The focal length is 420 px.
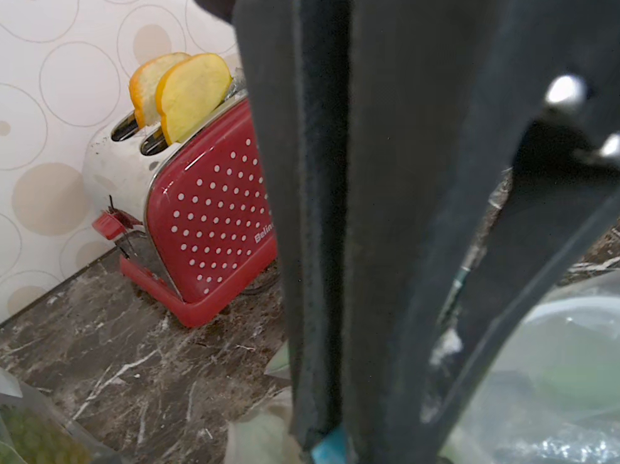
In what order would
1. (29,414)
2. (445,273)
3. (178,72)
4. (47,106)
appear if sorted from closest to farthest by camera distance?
(445,273) < (29,414) < (178,72) < (47,106)

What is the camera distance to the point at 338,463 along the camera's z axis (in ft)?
0.242

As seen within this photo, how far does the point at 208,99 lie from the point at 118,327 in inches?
11.52

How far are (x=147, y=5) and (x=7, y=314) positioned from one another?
18.59 inches

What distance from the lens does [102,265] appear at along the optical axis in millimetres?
608

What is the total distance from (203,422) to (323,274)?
40.6 centimetres

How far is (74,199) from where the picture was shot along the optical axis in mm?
600

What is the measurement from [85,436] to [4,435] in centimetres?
11.1

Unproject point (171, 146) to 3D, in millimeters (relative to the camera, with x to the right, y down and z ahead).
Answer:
(-143, -82, 419)

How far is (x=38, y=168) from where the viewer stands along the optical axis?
0.549m

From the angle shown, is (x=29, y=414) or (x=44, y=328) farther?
(x=44, y=328)

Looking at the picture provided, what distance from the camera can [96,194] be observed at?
1.494 feet

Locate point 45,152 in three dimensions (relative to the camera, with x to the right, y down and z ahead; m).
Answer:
(-0.365, -0.103, 0.548)

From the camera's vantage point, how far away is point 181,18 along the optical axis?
0.602 meters

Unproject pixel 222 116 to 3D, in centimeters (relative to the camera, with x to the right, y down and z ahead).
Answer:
(-9.4, -11.4, 43.9)

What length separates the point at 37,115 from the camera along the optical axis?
1.723 ft

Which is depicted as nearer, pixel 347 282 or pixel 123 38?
pixel 347 282

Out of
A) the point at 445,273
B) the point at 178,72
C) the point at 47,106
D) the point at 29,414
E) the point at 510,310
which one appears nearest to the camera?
the point at 445,273

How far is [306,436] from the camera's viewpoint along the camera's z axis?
0.076 meters

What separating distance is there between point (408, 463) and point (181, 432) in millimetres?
402

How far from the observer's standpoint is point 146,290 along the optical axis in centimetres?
51.8

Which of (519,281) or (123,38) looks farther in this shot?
(123,38)

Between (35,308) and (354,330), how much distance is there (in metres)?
0.652
